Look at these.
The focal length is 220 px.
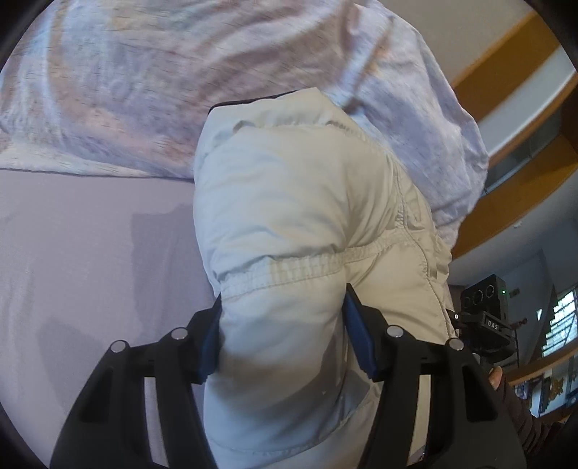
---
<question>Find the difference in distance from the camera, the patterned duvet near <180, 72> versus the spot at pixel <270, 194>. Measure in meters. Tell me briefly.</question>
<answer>by 0.047 metres</answer>
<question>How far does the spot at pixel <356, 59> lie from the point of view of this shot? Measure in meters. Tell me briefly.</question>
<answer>Around 0.214 metres.</answer>
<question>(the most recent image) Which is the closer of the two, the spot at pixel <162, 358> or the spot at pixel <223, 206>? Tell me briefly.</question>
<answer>The nearer one is the spot at pixel <162, 358>.</answer>
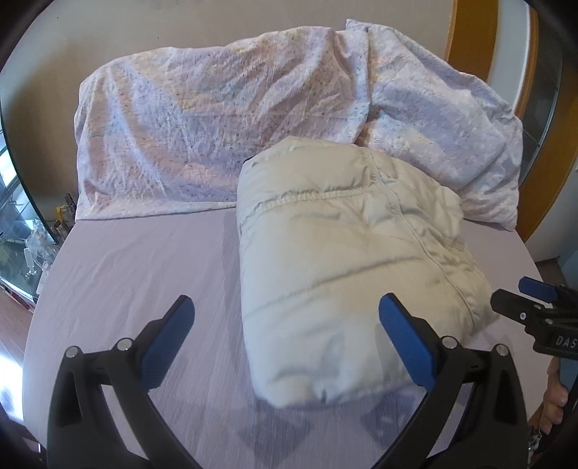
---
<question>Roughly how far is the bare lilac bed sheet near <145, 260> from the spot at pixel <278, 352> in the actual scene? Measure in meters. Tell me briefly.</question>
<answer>0.238 metres or so.</answer>
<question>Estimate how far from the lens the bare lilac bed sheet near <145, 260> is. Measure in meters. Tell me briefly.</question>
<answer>It's about 0.267 metres away.</answer>
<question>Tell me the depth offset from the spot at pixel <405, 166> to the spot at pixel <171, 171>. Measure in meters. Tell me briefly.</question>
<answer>The spot at pixel <171, 171> is 0.066 metres farther back.</answer>
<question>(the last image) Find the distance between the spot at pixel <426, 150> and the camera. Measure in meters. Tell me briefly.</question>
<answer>I'd estimate 0.327 metres.</answer>
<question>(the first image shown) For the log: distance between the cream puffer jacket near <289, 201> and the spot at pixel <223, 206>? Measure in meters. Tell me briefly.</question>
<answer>Close to 0.033 metres.</answer>
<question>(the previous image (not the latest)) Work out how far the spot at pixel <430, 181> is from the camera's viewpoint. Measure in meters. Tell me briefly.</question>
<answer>0.331 metres from the camera.</answer>
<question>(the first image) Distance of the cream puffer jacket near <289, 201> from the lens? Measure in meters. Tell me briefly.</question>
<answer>Depth: 0.103 metres.</answer>
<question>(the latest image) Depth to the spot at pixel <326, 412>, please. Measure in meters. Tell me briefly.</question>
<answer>The depth is 0.167 metres.</answer>
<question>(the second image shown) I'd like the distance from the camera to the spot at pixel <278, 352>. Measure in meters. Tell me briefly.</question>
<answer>The depth is 0.138 metres.</answer>
